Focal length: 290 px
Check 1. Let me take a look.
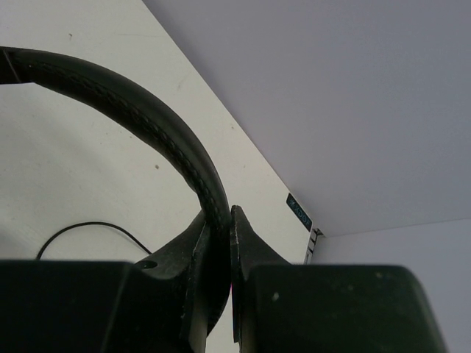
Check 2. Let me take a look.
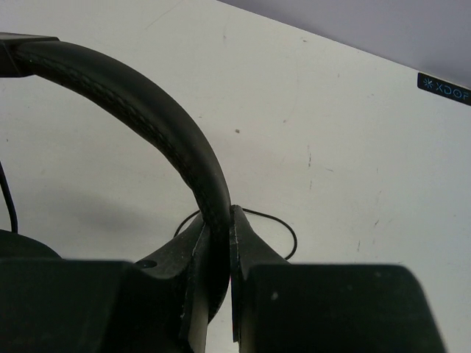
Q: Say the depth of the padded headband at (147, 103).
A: 9.1 centimetres
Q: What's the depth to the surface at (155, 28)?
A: 43.6 centimetres
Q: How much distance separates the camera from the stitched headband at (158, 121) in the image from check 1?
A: 9.2 centimetres
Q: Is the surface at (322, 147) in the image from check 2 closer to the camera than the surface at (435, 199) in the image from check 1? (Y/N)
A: Y
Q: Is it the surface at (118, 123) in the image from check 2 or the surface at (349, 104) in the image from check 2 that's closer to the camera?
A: the surface at (118, 123) in the image from check 2
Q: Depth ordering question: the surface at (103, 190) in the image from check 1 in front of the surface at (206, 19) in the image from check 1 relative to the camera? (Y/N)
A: Y
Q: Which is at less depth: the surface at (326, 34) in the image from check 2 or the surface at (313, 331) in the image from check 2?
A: the surface at (313, 331) in the image from check 2
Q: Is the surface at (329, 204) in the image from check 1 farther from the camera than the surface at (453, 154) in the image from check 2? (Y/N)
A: Y
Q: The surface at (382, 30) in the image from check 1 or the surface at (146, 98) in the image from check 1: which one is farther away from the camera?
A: the surface at (382, 30) in the image from check 1
